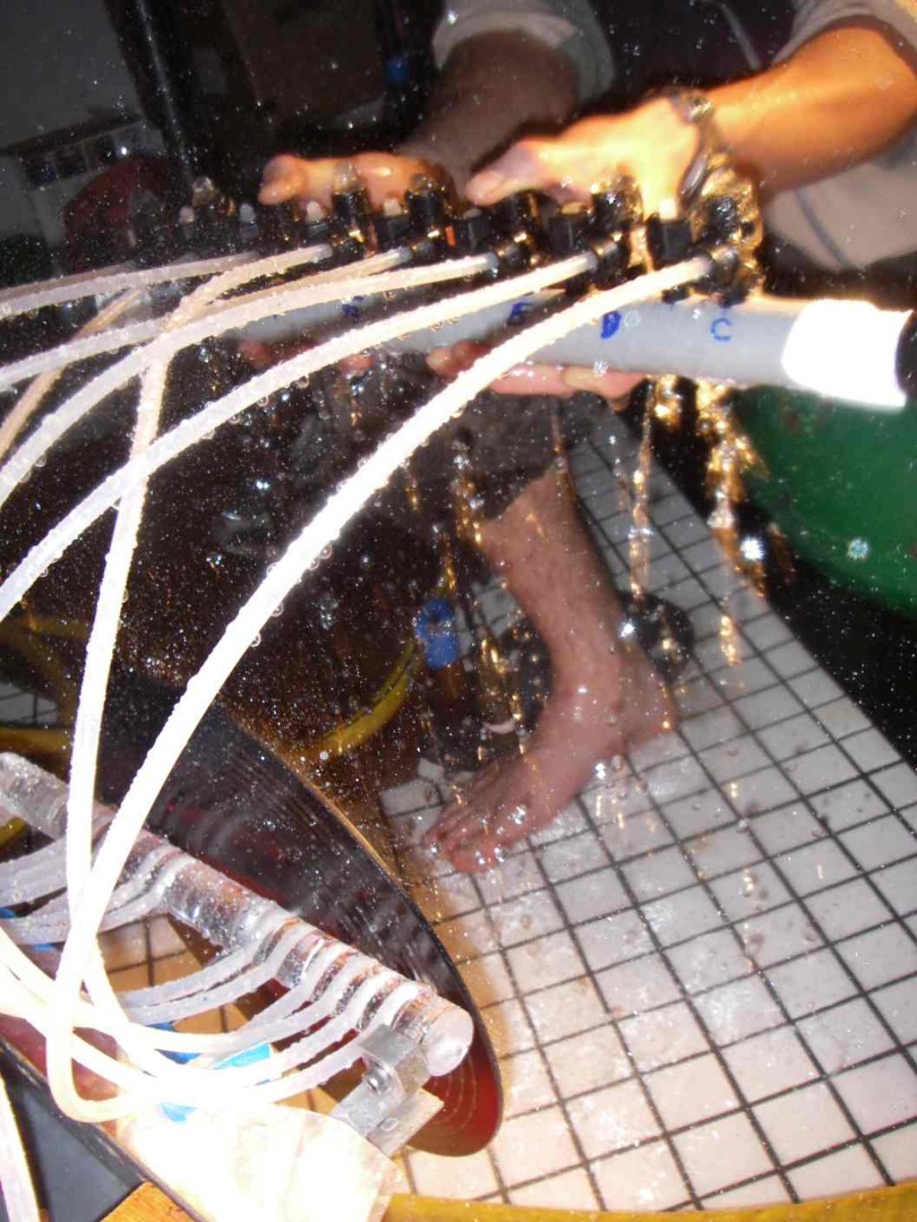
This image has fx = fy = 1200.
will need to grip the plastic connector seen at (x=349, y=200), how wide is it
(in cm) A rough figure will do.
~2cm.

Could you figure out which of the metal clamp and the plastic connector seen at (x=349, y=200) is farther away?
The plastic connector.

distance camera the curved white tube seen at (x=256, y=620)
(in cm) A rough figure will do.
~44cm.

